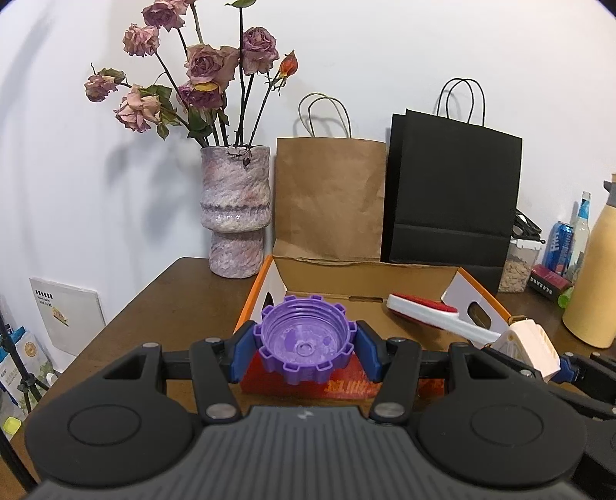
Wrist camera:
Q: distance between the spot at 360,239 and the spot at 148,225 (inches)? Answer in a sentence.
The vector from the spot at 360,239 to the spot at 148,225 has a length of 19.3 inches.
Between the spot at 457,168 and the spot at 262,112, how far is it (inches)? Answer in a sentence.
The actual distance between the spot at 262,112 and the spot at 457,168 is close to 15.0 inches.
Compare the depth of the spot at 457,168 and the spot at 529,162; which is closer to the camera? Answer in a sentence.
Looking at the spot at 457,168 and the spot at 529,162, what sits nearer the lens is the spot at 457,168.
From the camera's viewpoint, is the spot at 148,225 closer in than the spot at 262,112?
Nope.
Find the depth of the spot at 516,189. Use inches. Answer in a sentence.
The spot at 516,189 sits 16.6 inches from the camera.
